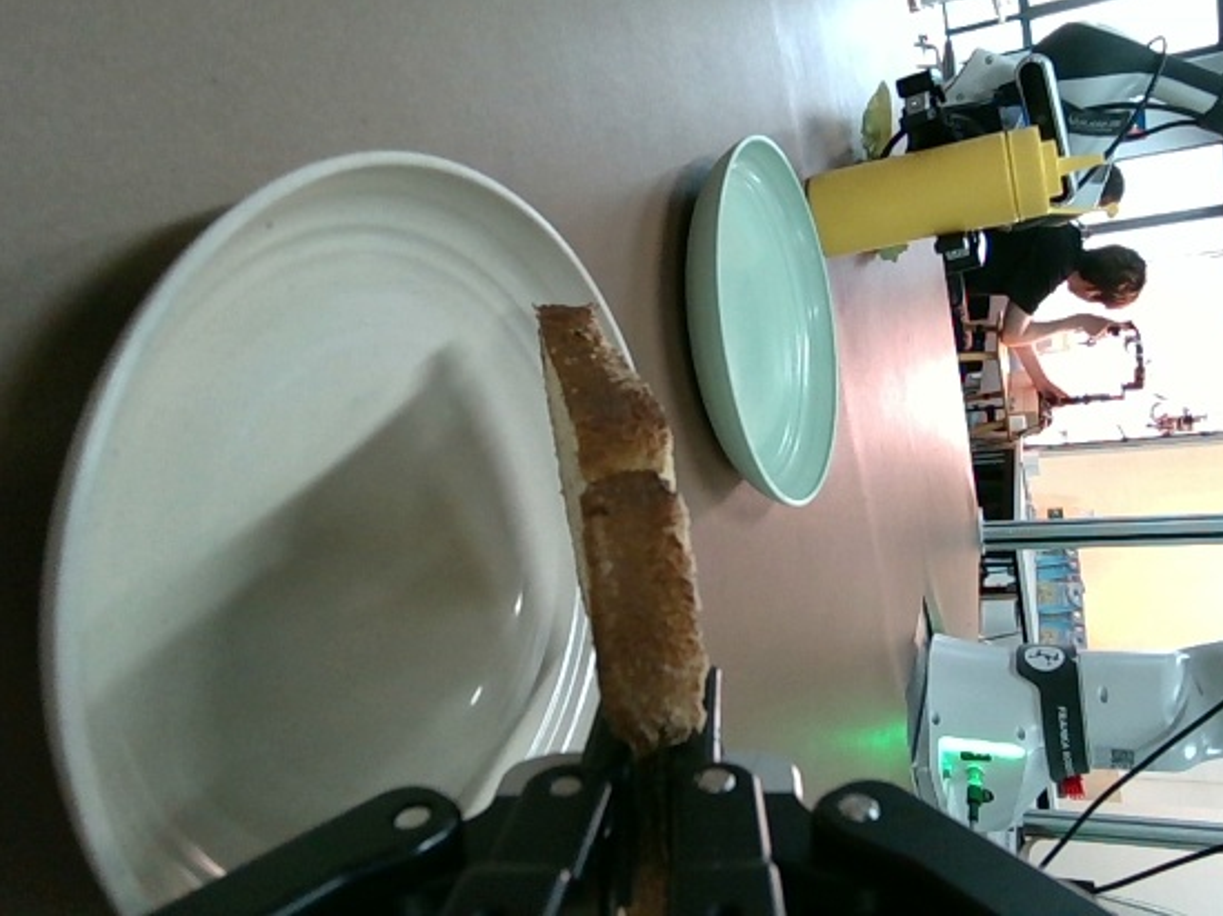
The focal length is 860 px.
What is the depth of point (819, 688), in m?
0.555
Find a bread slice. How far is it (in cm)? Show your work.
Position in the image: (630, 521)
Opposite edges: (573, 534), (684, 513)
Apparent span = sqrt((684 - 573)^2 + (534 - 513)^2) = 113 px
Real span: about 1.9 cm
Distance from the camera = focal length * real span / apparent span = 860 * 1.9 / 113 = 14.5 cm
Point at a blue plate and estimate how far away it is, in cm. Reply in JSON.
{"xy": [759, 287], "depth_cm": 50.1}
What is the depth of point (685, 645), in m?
0.130
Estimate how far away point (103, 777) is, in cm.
14.1
